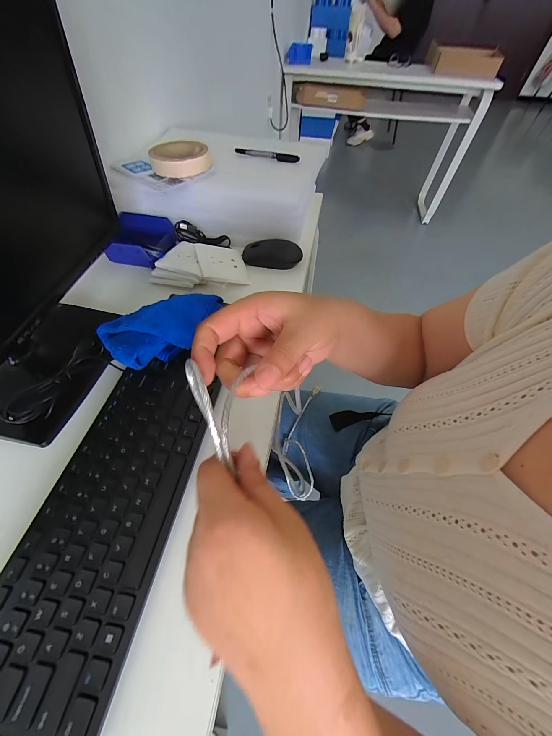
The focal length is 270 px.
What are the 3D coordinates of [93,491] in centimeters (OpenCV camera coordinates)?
(-17.9, 12.2, 26.4)

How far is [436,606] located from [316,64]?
224.3 centimetres

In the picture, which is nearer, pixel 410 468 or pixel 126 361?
pixel 410 468

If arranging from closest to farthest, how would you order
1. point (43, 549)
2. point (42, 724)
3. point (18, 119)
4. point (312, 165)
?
1. point (42, 724)
2. point (43, 549)
3. point (18, 119)
4. point (312, 165)

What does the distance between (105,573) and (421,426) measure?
0.999 ft

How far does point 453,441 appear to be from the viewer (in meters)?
0.208

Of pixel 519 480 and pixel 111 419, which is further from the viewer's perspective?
pixel 111 419

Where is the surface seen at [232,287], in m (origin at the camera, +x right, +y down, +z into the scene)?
(-0.076, -0.140, 0.469)

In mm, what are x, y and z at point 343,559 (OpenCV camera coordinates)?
(100, 283, 398)

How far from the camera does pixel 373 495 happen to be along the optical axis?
286 mm

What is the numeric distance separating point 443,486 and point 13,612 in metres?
0.352

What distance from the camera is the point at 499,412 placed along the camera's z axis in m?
0.184

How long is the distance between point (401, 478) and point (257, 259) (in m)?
0.417

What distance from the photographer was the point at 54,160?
0.446 m

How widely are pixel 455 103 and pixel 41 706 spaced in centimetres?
251.0

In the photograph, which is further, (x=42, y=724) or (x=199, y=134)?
(x=199, y=134)

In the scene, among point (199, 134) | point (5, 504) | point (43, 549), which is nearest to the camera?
point (43, 549)

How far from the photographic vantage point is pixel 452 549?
18.3 cm

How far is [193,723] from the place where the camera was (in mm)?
194

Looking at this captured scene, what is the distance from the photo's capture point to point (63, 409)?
32.6 centimetres

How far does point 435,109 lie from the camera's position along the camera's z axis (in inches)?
61.40

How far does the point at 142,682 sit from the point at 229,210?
1.981 feet

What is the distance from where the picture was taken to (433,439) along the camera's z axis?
22.7 cm
